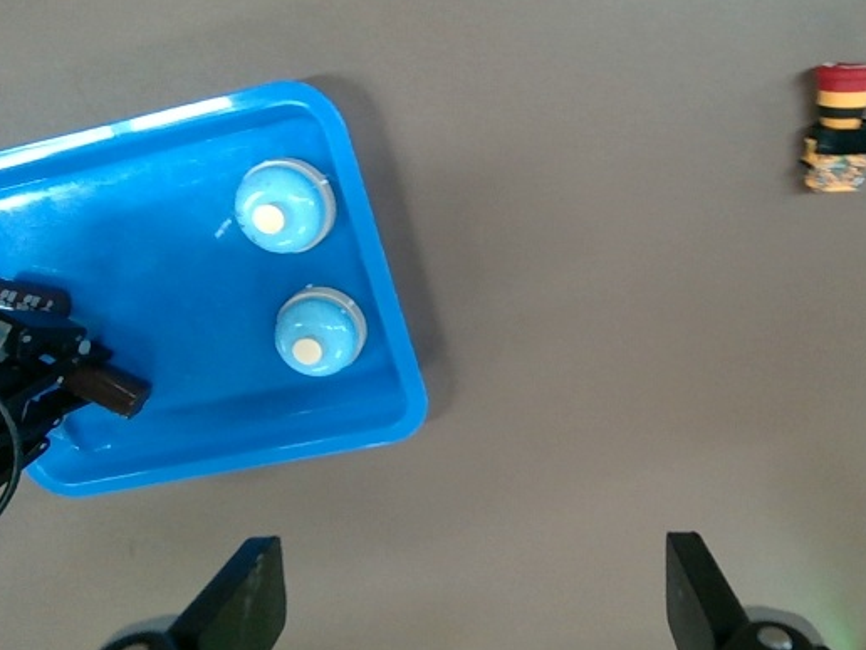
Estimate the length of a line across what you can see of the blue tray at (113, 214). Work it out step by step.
Actual span ≈ 26.3 cm
Edges: (146, 116), (234, 468)
Apparent span = √((234 − 146)² + (468 − 116)²) = 363 px
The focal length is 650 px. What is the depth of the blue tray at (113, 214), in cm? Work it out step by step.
Distance from the camera = focal length × actual span ÷ apparent span = 650 × 26.3 ÷ 363 = 47.1 cm
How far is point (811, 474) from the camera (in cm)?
52.2
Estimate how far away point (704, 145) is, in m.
0.432
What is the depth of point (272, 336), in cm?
49.0
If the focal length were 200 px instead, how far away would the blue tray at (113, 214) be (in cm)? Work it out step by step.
Distance from the camera = focal length × actual span ÷ apparent span = 200 × 26.3 ÷ 363 = 14.5 cm
